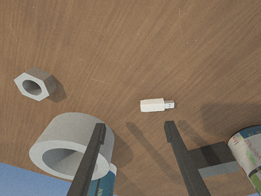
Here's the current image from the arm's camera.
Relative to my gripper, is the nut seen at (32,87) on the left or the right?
Pretty sure it's left.
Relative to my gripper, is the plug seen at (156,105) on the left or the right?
Pretty sure it's right.
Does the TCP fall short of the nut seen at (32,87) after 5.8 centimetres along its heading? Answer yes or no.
No
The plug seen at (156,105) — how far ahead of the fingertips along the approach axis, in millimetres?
Approx. 26 millimetres.
